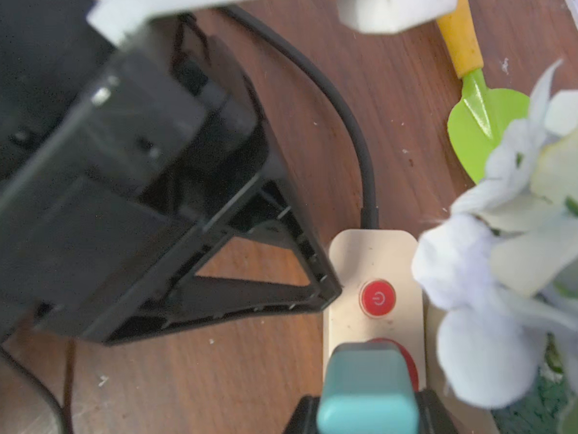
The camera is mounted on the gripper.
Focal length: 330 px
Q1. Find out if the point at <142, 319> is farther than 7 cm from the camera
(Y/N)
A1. Y

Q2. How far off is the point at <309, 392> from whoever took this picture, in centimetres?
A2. I'd estimate 17.0 cm.

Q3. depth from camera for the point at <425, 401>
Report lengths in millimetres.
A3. It's 70 mm away.

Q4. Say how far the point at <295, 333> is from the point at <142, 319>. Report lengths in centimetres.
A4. Best guess: 8.9 cm.

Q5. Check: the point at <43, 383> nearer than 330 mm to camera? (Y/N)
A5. Y

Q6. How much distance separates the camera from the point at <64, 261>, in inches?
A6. Around 2.9 in.

